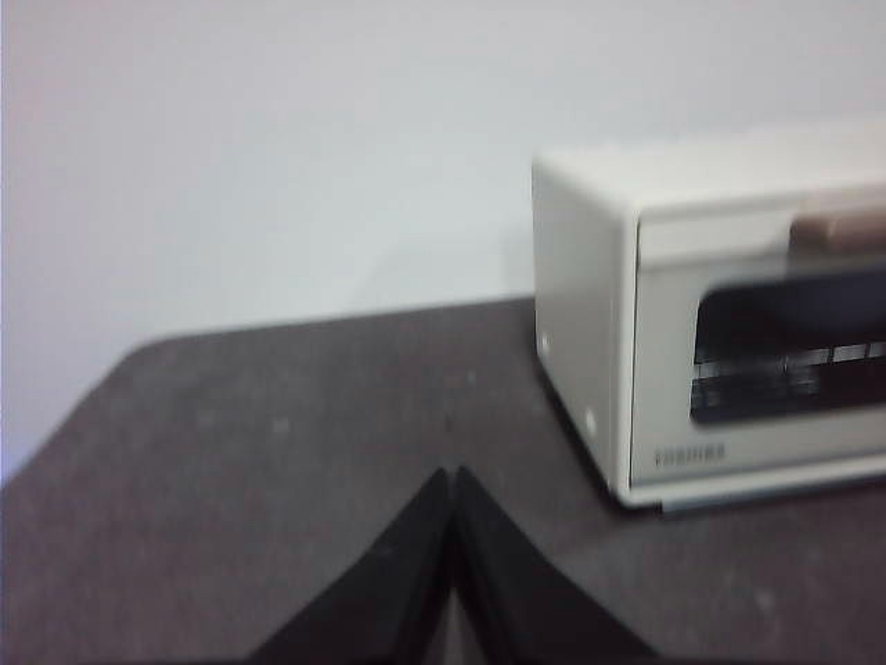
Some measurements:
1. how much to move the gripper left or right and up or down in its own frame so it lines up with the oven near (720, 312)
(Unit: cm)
right: 13.6 and down: 3.2
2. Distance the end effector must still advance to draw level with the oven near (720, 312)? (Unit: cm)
20.2
